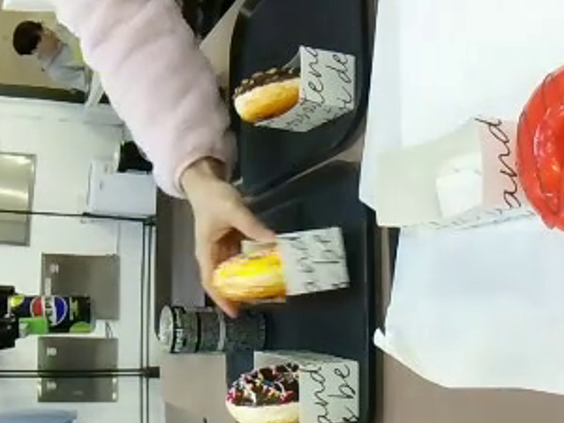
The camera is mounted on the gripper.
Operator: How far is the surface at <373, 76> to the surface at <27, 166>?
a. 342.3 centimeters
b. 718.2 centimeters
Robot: a
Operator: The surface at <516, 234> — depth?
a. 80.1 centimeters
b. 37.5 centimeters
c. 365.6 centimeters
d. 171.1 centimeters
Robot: b
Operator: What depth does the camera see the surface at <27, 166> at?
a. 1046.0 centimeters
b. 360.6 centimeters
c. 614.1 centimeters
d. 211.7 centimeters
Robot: b
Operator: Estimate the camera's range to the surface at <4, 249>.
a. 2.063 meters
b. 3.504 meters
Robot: b
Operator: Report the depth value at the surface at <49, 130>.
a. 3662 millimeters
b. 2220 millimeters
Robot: a
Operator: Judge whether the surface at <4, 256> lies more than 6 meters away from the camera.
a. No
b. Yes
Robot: a
